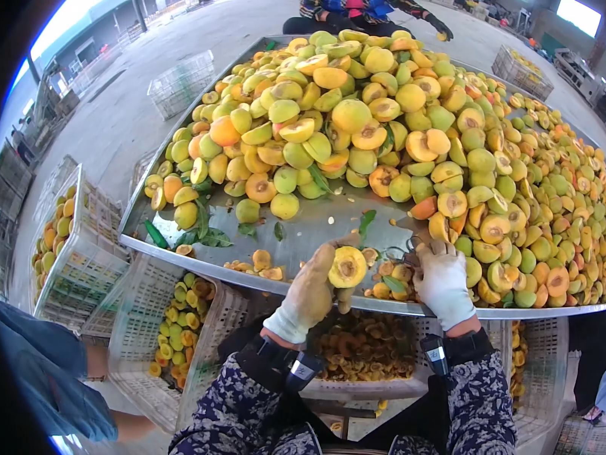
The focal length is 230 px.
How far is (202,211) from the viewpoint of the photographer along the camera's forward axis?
1.611 feet

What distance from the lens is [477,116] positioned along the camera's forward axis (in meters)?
0.354

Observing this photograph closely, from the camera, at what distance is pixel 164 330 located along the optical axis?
2.357ft

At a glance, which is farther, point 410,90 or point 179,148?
point 179,148

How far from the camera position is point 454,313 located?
0.262m

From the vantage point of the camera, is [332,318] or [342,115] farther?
[332,318]

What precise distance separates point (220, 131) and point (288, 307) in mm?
381

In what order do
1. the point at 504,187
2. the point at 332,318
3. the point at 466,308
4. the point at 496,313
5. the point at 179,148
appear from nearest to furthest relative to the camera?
1. the point at 466,308
2. the point at 496,313
3. the point at 504,187
4. the point at 179,148
5. the point at 332,318

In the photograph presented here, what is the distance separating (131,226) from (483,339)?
0.807 meters

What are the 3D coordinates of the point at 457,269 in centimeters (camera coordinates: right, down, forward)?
(24.0, 6.7, 30.1)

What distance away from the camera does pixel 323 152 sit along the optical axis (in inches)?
15.72

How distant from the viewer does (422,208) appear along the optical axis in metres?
0.406

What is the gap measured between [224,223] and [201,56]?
6.045 feet

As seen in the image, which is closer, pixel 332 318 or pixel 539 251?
pixel 539 251

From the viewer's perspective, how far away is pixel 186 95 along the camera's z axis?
1327 mm

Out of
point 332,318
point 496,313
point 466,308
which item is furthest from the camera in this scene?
point 332,318

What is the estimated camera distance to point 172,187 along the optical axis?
495 millimetres

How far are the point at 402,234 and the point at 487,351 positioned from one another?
0.280 metres

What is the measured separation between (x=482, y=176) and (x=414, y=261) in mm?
233

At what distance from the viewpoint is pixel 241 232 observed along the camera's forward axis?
47.6 centimetres

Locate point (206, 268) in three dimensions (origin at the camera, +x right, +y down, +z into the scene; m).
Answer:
(-0.181, 0.075, 0.401)

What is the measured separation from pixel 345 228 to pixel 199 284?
61.2cm

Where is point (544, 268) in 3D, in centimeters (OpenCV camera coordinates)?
(56.5, 10.0, 31.9)
